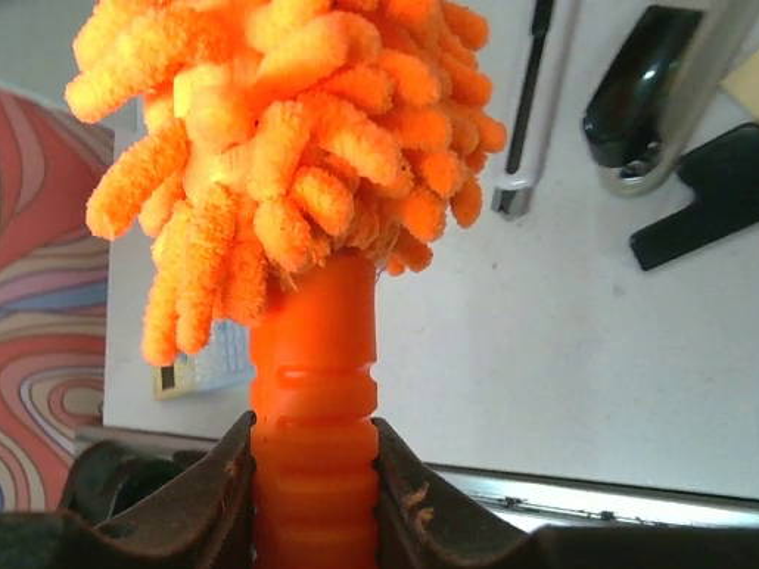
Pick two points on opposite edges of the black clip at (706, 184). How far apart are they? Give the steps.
Real span ≈ 4.4 cm
Opposite edges: (692, 151), (728, 235)
Span in the image = √((728 - 692)² + (235 - 151)²) = 91 px
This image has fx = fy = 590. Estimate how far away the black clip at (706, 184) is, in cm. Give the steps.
Distance = focal length · real span / span in the image = 590 · 4.4 / 91 = 28.5 cm
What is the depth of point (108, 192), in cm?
10.1
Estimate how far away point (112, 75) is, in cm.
9.5
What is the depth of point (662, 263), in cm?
29.3
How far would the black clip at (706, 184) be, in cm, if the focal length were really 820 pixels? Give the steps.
Distance = focal length · real span / span in the image = 820 · 4.4 / 91 = 39.6 cm
